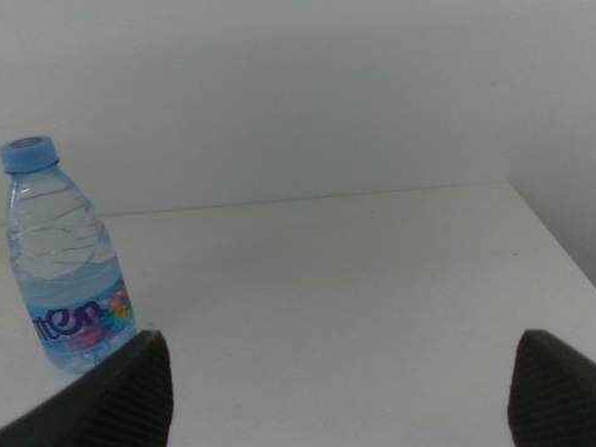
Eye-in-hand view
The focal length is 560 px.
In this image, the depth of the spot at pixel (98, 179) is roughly 25.2 inches.
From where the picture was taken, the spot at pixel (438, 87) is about 23.5 inches away.
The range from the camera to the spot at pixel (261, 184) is 25.4 inches.
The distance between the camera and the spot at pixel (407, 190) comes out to 25.5 inches.
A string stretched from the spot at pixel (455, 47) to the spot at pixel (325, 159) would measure 7.0 inches.
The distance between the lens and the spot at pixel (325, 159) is 24.9 inches.
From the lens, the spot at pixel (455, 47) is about 22.8 inches away.
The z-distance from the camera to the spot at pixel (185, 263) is 21.2 inches.
